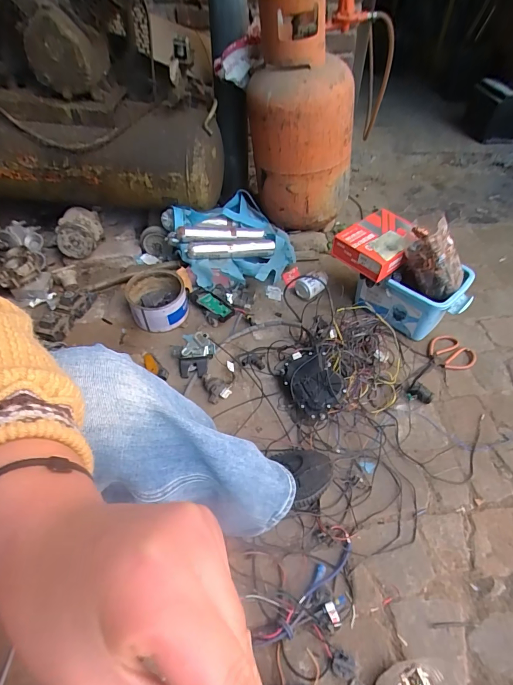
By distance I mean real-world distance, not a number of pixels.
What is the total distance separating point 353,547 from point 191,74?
4.034ft

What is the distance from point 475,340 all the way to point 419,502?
0.49 metres

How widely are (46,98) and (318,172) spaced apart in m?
0.72

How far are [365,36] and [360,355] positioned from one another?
1351 millimetres

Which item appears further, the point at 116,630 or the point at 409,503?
the point at 409,503

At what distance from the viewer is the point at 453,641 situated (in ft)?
1.87

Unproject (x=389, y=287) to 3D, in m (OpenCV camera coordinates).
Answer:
(0.336, -0.138, 0.928)

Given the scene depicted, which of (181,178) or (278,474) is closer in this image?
(278,474)

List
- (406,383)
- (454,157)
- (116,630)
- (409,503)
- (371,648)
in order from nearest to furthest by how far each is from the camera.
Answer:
(116,630)
(371,648)
(409,503)
(406,383)
(454,157)

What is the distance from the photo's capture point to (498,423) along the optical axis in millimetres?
813

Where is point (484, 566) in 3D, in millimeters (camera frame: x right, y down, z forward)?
(400, 392, 638)

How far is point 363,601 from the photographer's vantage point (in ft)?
1.99

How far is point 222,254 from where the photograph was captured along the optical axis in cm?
109.2

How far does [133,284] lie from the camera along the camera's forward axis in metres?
1.02

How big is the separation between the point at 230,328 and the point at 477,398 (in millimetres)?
634

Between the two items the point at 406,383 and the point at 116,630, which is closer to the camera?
the point at 116,630

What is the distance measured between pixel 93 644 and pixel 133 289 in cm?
96.1

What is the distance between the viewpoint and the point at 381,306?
987 mm

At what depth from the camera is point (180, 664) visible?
113 millimetres

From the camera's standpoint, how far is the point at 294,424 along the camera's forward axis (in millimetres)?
816

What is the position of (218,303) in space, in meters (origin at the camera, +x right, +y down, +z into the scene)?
(-0.101, -0.105, 1.010)

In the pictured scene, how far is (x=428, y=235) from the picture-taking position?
863mm

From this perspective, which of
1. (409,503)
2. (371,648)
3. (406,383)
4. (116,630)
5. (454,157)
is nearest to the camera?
(116,630)
